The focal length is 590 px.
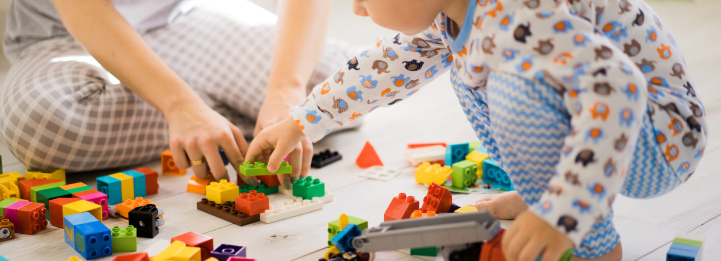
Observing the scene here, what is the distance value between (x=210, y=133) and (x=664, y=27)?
76cm

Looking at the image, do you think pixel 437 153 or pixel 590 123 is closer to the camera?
pixel 590 123

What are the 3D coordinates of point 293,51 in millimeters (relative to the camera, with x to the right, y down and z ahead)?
(-147, -173, 1296)

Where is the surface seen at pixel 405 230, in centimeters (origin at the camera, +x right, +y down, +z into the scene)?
(5, 12, 69)

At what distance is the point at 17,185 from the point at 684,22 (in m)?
3.38

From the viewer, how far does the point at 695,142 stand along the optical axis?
0.73 metres

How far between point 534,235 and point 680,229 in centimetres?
43

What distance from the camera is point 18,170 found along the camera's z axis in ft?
4.23

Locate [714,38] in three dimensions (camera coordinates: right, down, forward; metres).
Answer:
(1.69, -0.44, 2.81)

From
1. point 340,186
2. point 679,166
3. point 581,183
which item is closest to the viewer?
point 581,183

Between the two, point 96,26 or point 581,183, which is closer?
point 581,183

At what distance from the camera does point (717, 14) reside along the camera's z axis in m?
3.47

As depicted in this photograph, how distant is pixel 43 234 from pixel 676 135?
0.92m

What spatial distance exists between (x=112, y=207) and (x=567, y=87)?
2.64 ft

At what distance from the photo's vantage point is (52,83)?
1238 millimetres

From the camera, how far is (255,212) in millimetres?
970

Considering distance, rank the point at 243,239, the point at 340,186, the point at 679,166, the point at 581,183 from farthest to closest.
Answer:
the point at 340,186
the point at 243,239
the point at 679,166
the point at 581,183

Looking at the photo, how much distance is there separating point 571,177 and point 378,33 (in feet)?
7.77

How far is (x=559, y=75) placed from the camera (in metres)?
0.62

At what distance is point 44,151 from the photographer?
1.17 meters

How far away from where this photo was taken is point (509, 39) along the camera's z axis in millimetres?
661

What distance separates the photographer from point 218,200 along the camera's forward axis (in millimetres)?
1018

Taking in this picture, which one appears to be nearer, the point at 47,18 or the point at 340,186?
the point at 340,186
